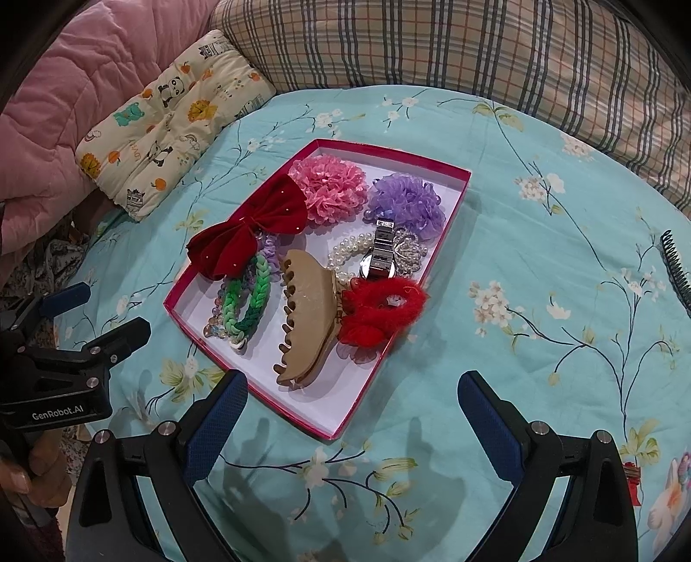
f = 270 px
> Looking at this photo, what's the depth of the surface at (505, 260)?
roughly 22.5 cm
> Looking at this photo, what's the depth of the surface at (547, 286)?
roughly 20.5 cm
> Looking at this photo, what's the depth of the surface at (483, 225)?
roughly 24.8 cm
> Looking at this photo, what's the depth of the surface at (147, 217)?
roughly 37.5 cm
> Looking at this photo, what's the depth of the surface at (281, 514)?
roughly 13.6 cm
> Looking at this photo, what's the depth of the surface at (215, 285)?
roughly 25.7 cm
